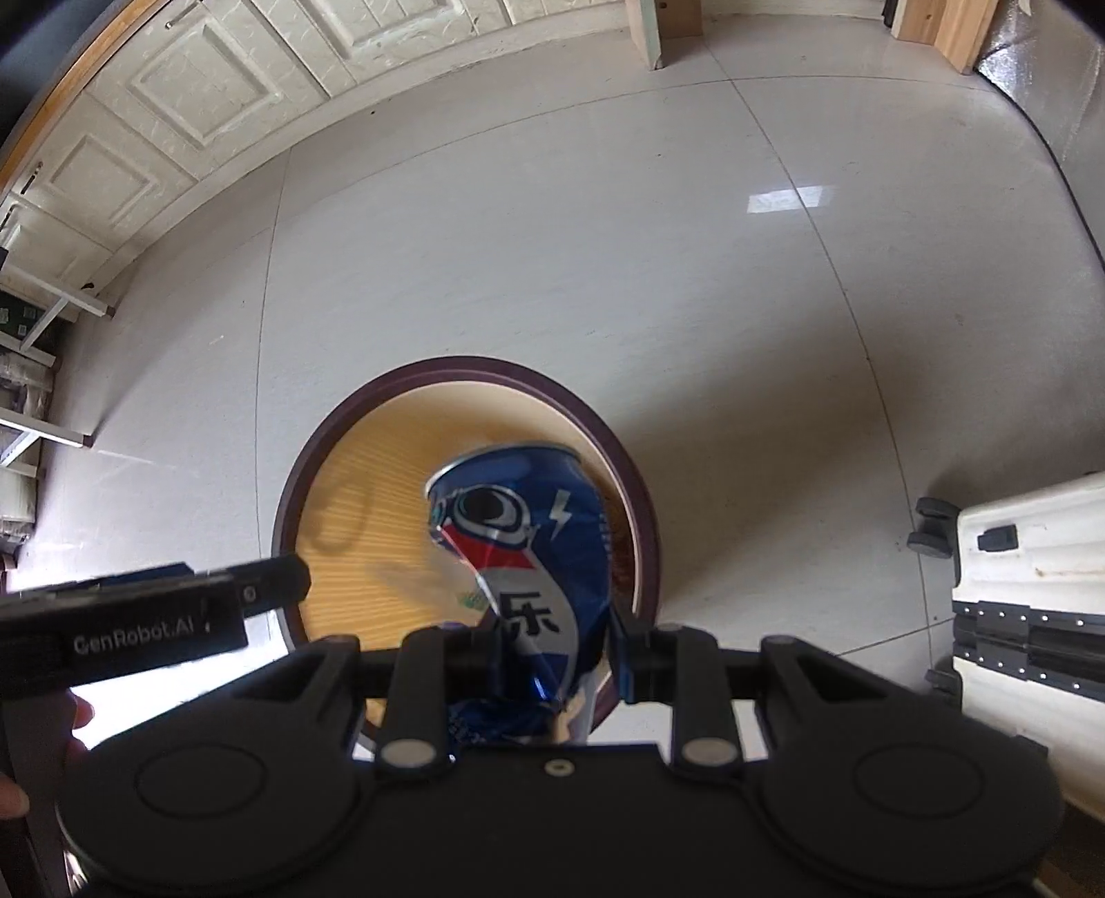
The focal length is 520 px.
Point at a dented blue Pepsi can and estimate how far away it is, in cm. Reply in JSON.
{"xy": [519, 510], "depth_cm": 12.2}
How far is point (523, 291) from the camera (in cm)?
56.2
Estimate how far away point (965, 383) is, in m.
0.43
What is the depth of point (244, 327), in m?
0.67
